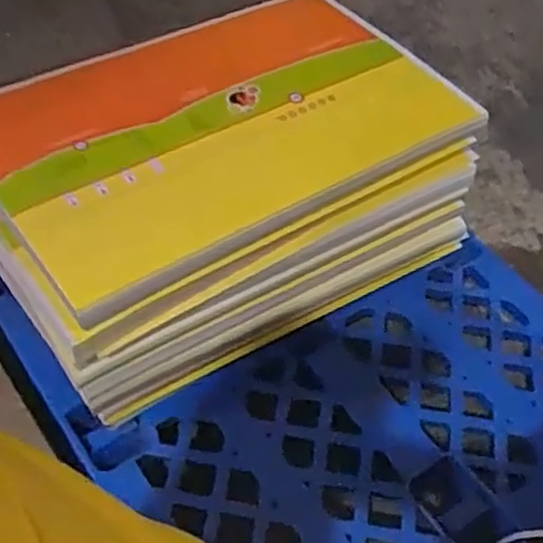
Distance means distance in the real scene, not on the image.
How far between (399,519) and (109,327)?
580 mm

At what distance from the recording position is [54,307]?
3.487 ft

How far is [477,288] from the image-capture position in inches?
62.72

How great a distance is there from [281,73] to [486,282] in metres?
0.659

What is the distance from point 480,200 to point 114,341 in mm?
1107

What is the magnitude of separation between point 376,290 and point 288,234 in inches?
13.90

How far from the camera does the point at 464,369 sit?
143.5cm

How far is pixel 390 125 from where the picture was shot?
4.228 feet

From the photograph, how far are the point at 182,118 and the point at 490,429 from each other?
2.533ft

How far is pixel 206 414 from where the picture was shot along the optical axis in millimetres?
1308

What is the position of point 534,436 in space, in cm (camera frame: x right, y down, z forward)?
(47.7, 30.1, 136.3)

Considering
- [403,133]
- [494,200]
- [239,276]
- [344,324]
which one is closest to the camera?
[239,276]

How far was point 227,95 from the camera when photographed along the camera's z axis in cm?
122.2

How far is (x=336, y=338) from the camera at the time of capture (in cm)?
147.0

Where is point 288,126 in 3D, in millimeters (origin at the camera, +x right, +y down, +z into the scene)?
(28, -239, 1240)

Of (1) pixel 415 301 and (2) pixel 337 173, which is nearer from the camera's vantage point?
(2) pixel 337 173

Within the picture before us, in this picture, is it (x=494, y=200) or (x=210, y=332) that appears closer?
(x=210, y=332)

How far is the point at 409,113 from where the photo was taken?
131.4 centimetres

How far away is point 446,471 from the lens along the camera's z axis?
129.5 cm

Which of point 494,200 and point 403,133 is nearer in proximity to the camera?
point 403,133

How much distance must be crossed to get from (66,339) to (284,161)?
17.80 inches

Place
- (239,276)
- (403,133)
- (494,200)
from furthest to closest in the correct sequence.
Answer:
(494,200) → (403,133) → (239,276)

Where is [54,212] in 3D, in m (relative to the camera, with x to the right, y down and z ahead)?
(-0.362, -0.098, 1.268)
